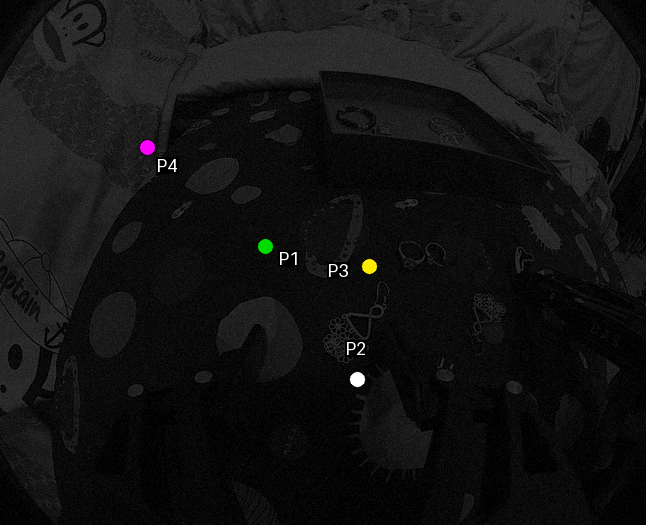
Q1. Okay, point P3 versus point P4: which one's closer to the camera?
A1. point P3

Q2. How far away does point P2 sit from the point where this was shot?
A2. approximately 11.5 cm

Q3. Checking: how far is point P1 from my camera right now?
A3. approximately 15.9 cm

